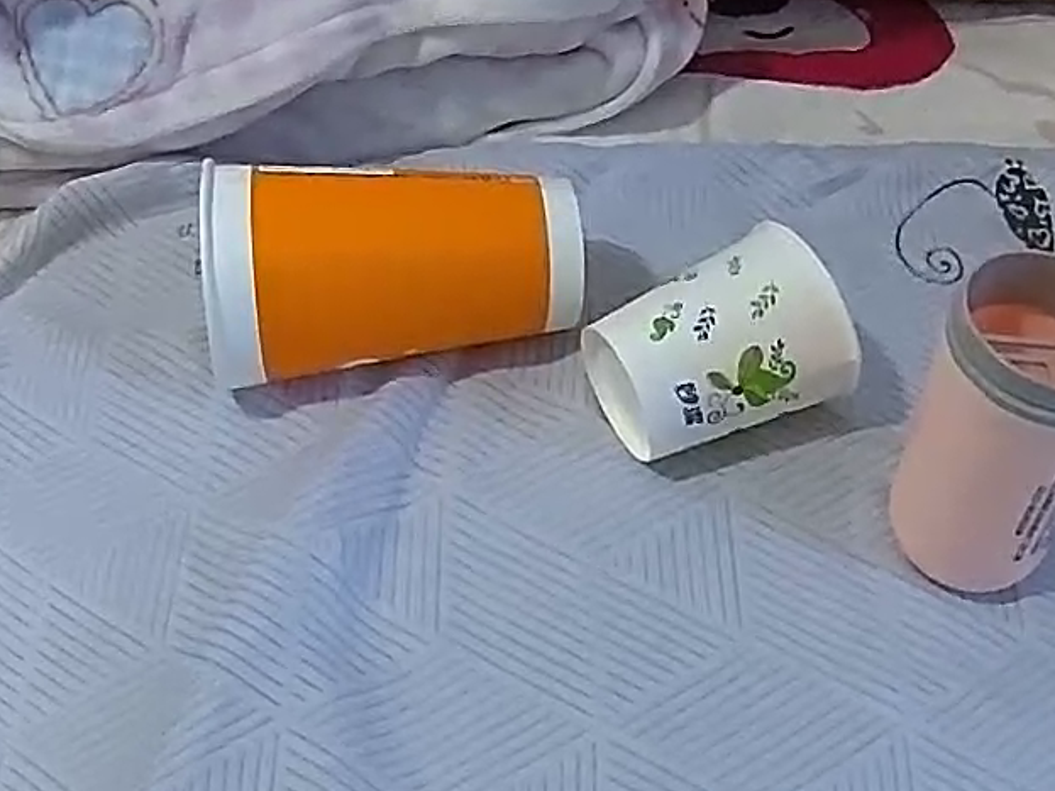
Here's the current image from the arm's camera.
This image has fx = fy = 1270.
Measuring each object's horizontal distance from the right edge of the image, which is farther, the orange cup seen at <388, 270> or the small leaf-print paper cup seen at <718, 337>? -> The orange cup
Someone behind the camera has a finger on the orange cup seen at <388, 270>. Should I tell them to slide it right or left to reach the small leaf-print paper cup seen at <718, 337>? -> Right
